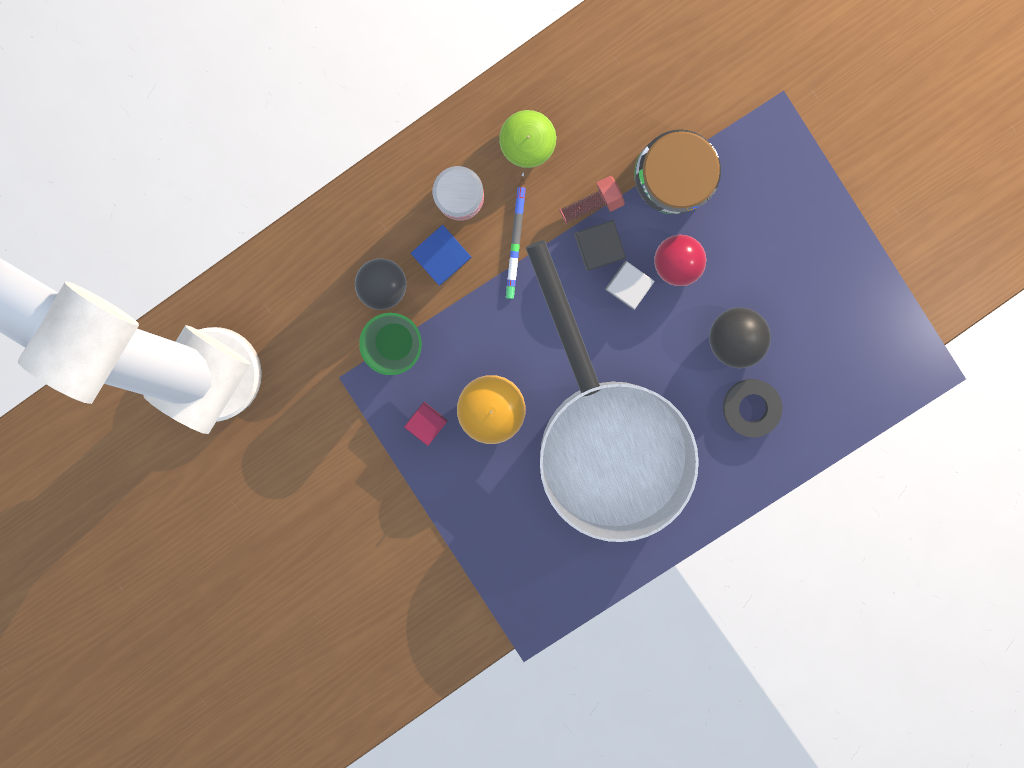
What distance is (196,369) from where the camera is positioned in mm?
2017

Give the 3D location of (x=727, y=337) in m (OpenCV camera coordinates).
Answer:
(0.233, -0.050, 2.158)

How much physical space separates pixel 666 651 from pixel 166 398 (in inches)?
44.11

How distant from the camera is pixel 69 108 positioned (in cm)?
285.0

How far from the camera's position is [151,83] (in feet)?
9.348

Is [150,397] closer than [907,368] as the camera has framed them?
Yes

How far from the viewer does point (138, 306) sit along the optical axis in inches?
112.82

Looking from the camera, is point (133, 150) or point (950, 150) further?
point (133, 150)

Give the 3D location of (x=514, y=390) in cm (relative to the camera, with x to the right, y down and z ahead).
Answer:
(0.3, 0.7, 217.0)

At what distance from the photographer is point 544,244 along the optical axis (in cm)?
209.4

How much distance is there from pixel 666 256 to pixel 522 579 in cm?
39.6

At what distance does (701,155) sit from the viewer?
2114 mm

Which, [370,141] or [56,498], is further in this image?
[370,141]

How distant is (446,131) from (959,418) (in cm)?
104.0

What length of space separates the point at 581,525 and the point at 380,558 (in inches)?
9.30

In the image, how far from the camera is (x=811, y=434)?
7.307ft

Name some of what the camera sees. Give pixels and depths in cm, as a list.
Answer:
- ball (380, 284): 216.1 cm

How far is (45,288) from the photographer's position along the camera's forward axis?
186.5 cm
